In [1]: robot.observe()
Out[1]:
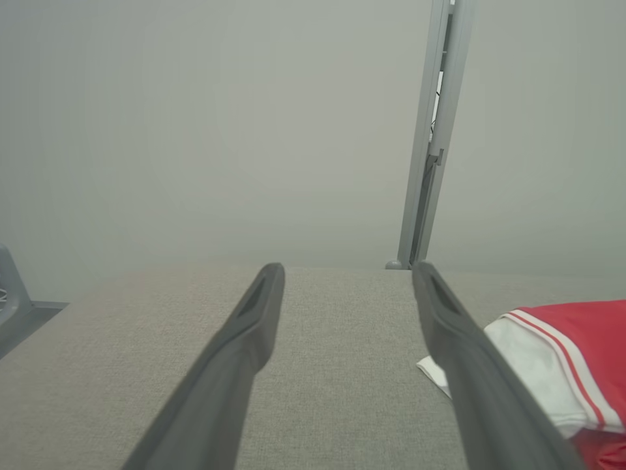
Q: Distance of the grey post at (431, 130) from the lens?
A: About 63.8 centimeters from the camera.
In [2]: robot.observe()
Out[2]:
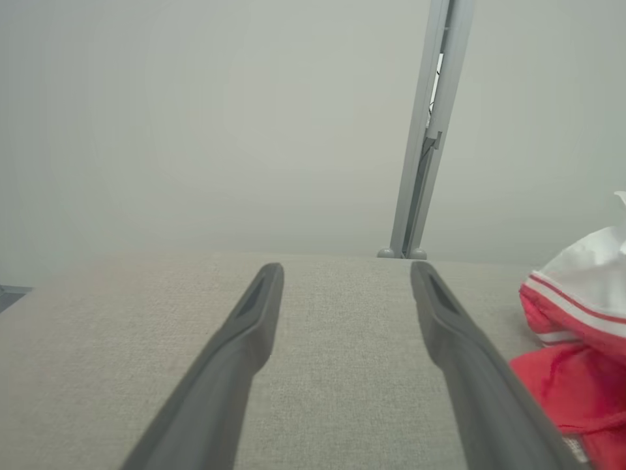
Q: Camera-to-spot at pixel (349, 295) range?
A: Roughly 33.7 centimeters from the viewpoint.
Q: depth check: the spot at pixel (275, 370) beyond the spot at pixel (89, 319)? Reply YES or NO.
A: NO.
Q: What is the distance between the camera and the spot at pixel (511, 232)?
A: The spot at pixel (511, 232) sits about 68.4 centimeters away.
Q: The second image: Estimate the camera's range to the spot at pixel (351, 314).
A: I'd estimate 30.8 centimeters.
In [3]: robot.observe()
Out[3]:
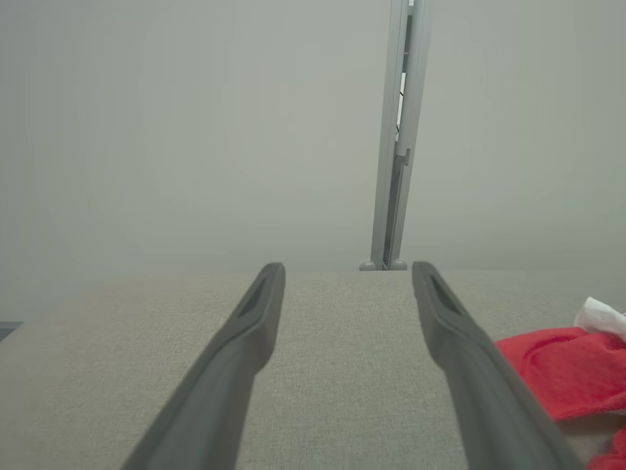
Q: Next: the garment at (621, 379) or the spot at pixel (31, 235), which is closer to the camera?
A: The garment at (621, 379), by the look of it.
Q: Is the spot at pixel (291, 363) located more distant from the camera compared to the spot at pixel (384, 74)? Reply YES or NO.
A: NO.
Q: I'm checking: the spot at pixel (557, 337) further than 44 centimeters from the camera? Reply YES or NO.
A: NO.
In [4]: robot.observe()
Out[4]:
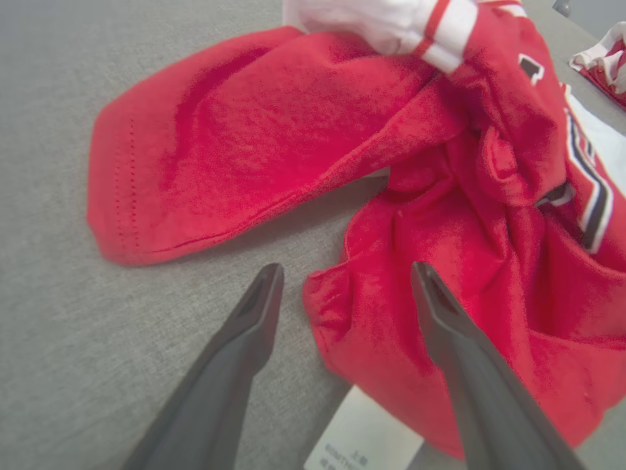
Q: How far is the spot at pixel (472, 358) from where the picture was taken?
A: The camera is 6.4 centimeters from the spot at pixel (472, 358).
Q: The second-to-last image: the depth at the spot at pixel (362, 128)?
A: Approximately 63.8 centimeters.
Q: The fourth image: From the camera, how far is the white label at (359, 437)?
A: Approximately 11.4 centimeters.
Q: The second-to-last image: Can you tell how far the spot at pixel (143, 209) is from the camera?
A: Estimated at 71.5 centimeters.
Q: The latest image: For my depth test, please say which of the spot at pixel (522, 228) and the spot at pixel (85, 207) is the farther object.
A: The spot at pixel (85, 207) is the more distant one.
